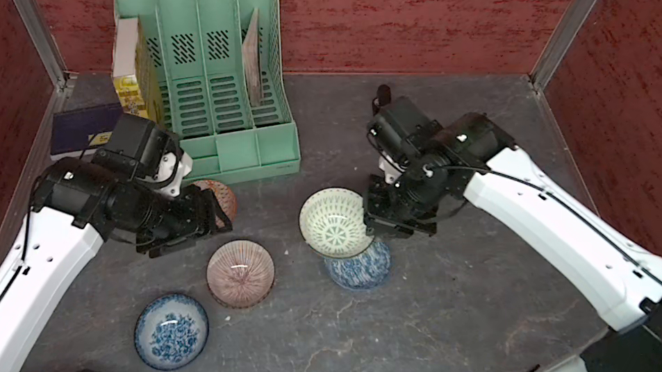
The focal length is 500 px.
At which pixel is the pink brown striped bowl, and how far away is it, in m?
(240, 272), 0.889 m
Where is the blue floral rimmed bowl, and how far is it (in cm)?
(171, 331), 83.9 cm
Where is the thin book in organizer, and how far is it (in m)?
(254, 73), 1.125 m
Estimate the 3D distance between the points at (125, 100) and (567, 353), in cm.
86.2
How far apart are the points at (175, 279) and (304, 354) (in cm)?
26.3
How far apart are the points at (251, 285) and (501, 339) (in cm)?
43.1
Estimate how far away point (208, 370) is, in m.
0.812
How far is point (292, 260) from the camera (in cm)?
93.4
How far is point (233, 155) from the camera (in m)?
1.018
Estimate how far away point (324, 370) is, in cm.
81.6
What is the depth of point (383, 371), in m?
0.816
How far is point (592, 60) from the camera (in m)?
1.076
